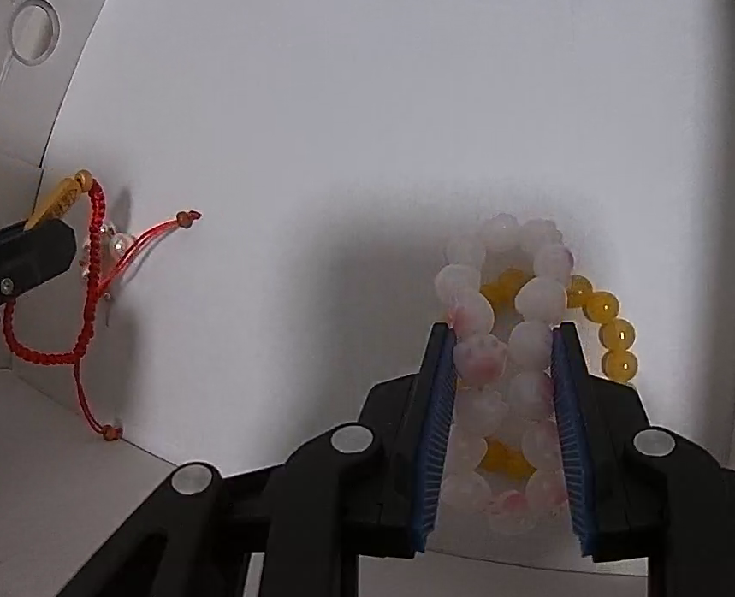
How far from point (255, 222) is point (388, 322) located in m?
0.06

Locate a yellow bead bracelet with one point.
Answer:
(611, 322)

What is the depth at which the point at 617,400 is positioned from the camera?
8.5cm

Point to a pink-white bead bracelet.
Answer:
(508, 305)

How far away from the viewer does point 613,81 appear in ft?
0.52

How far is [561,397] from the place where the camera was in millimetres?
99

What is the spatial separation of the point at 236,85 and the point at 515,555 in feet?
0.67

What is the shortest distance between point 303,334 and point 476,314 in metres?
0.08

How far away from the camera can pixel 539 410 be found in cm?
11.2

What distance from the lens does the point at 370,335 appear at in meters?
0.18

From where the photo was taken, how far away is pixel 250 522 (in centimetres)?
7.4

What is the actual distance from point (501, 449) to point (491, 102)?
117mm

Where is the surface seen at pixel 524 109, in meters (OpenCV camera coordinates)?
(0.052, -0.065, 0.166)

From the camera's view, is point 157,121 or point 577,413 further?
point 157,121

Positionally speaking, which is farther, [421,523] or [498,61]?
[498,61]

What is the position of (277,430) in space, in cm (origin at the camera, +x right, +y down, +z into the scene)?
(-3.4, 4.8, 18.7)

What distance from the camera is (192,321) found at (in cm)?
20.0

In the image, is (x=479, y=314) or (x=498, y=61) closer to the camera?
(x=479, y=314)

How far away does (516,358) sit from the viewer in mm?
117
